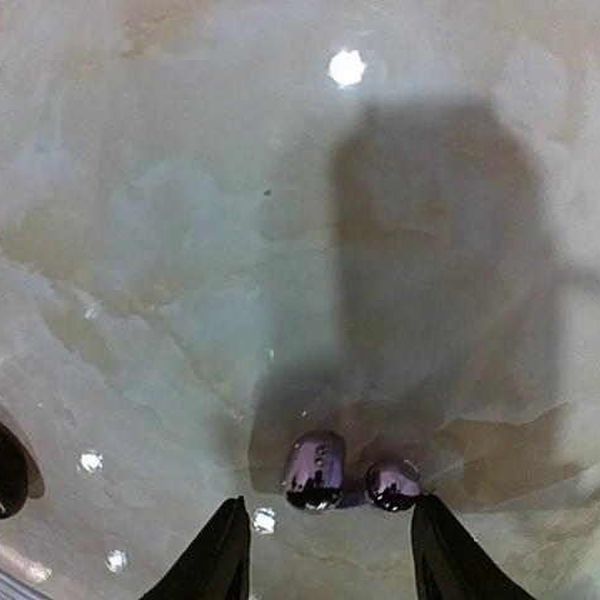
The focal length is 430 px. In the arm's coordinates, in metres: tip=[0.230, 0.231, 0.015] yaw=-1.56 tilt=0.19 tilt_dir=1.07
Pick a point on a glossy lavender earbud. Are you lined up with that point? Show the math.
Glossy lavender earbud: pixel (314, 469)
Going straight down, the gripper lands at: (334, 499)
Offset right in the image ≈ -0.002 m
Offset up in the image ≈ 0.021 m
Image right, in the arm's axes = (cos(yaw), sin(yaw)) = (cos(-1.56), sin(-1.56)) = (0.011, -1.000)
Image up, in the arm's axes = (-sin(yaw), cos(yaw)) = (1.000, 0.011)
Move = offset right * image right + offset up * image up = -0.002 * (0.011, -1.000) + 0.021 * (1.000, 0.011) = (0.021, 0.002) m
New position = tip + move = (0.230, 0.231) + (0.021, 0.002) = (0.251, 0.233) m
Distance to move = sqrt(0.021^2 + 0.002^2) = 0.021 m
Lined up (within 0.02 m)? 0.021 >= 0.02, so no
